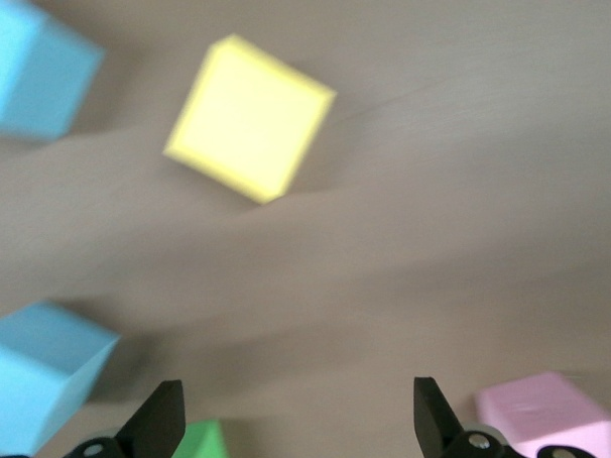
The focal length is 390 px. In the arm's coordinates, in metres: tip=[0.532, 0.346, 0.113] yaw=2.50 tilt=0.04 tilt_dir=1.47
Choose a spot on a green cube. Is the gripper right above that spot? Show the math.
Green cube: pixel (200, 456)
Going straight down, the gripper lands at: (304, 302)
Gap right in the picture ≈ -0.070 m
Gap up in the picture ≈ -0.092 m
Picture right, in the arm's axes = (cos(yaw), sin(yaw)) = (cos(2.50), sin(2.50)) = (-0.801, 0.598)
Picture up, in the arm's axes = (-sin(yaw), cos(yaw)) = (-0.598, -0.801)
Move = gap right × picture right + gap up × picture up = -0.070 × (-0.801, 0.598) + (-0.092) × (-0.598, -0.801) = (0.111, 0.032) m
New position = tip + move = (0.532, 0.346) + (0.111, 0.032) = (0.643, 0.378) m
Distance to move = √(0.111² + 0.032²) = 0.116 m
Lined up (within 0.02 m)? 0.116 ≥ 0.02, so no
